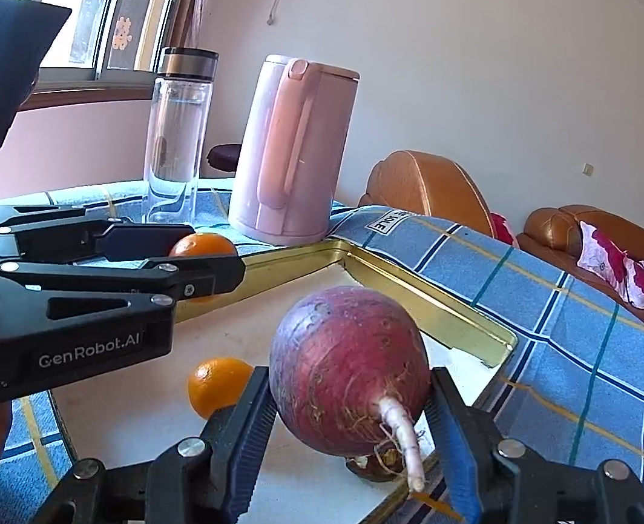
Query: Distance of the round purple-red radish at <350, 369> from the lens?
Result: 9.0 centimeters
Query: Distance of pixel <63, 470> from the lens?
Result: 13.4 centimeters
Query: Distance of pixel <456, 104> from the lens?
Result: 223.2 centimeters
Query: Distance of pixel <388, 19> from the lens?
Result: 205.3 centimeters
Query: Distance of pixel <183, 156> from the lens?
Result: 36.3 centimeters
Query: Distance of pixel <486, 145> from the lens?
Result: 231.1 centimeters
